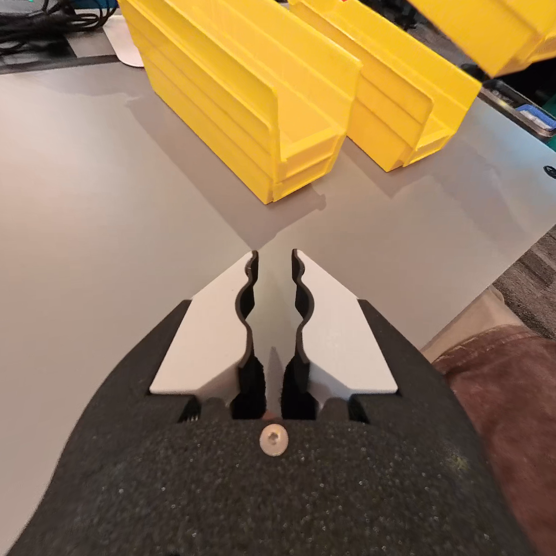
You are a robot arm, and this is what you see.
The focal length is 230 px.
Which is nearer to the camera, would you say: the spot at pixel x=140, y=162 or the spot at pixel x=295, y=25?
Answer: the spot at pixel x=295, y=25
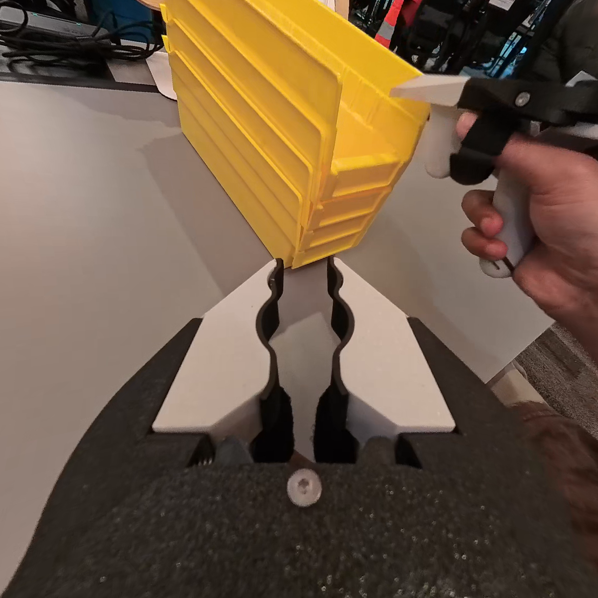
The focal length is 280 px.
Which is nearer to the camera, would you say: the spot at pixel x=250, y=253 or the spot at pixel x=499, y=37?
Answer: the spot at pixel x=250, y=253
